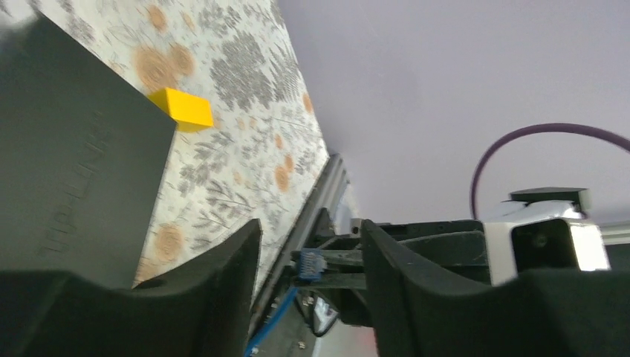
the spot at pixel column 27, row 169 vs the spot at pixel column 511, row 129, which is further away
The spot at pixel column 511, row 129
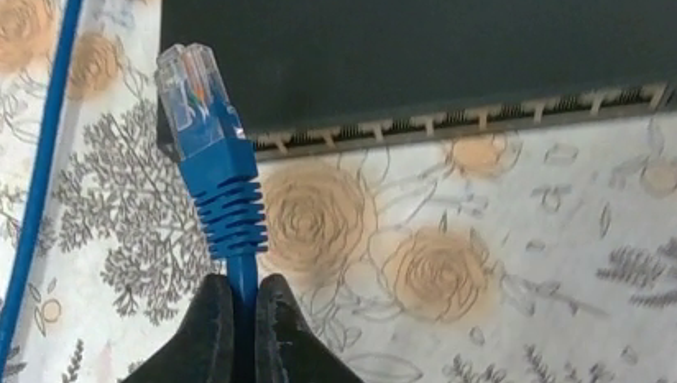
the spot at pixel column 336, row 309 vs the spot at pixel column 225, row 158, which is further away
The spot at pixel column 336, row 309
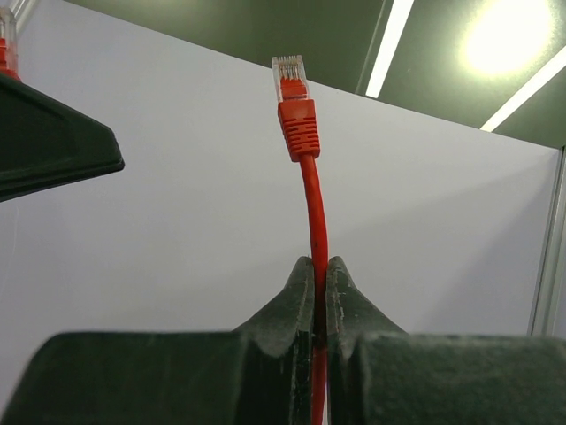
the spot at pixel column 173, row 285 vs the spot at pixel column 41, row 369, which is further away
The spot at pixel column 173, row 285
